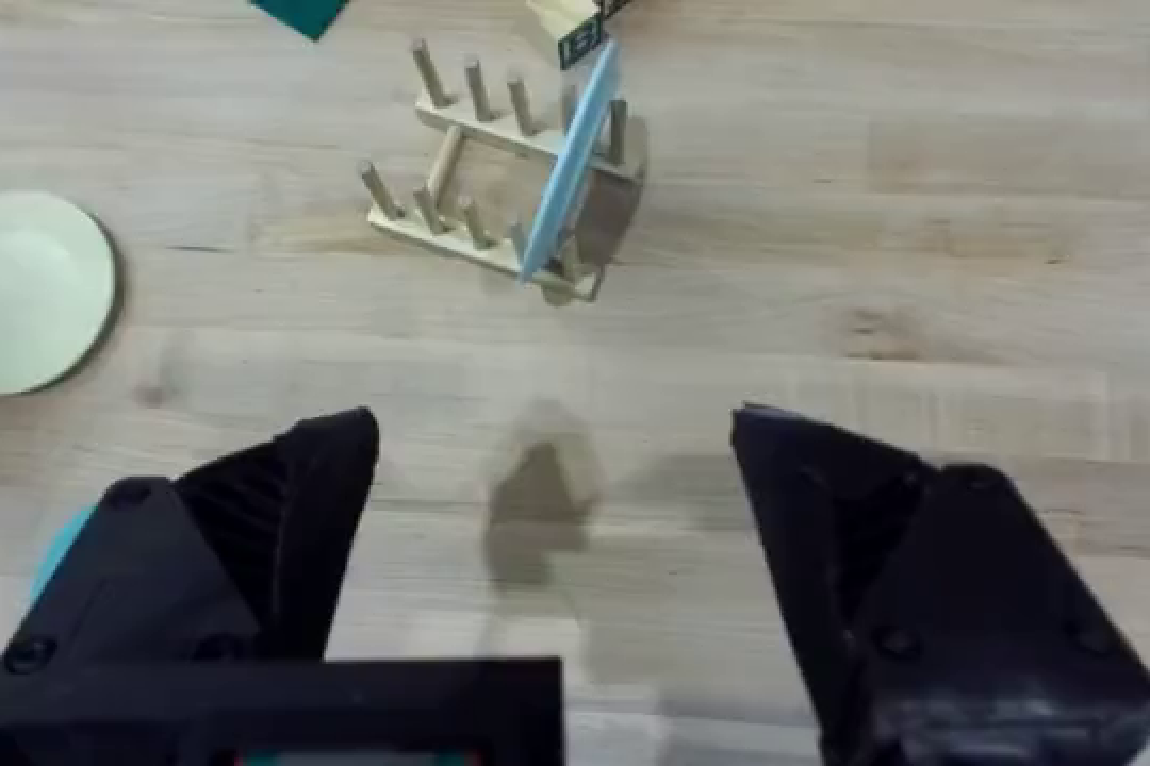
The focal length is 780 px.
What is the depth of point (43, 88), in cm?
45.7
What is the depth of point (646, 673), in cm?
37.7
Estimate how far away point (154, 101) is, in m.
0.451
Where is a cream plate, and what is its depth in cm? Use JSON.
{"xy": [22, 245], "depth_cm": 43.8}
